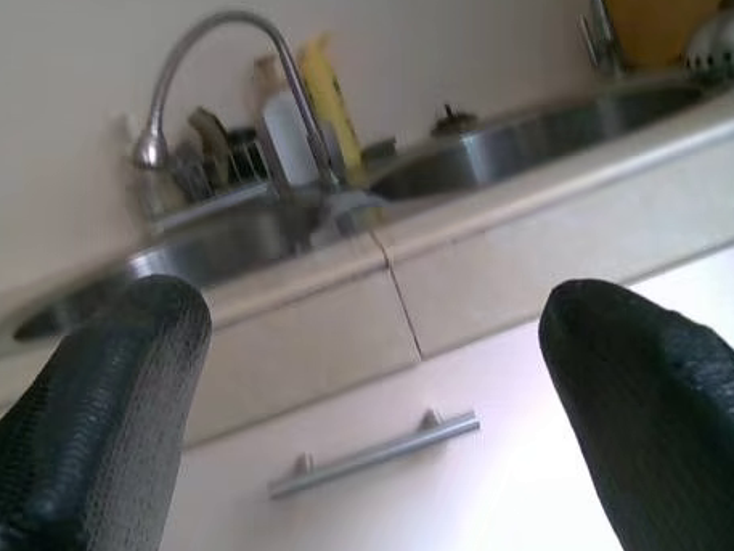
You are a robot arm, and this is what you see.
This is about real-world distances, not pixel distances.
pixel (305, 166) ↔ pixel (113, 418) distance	85 cm.
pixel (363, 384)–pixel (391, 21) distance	64 cm.
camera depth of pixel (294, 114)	88 cm.
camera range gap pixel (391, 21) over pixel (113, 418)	86 cm.
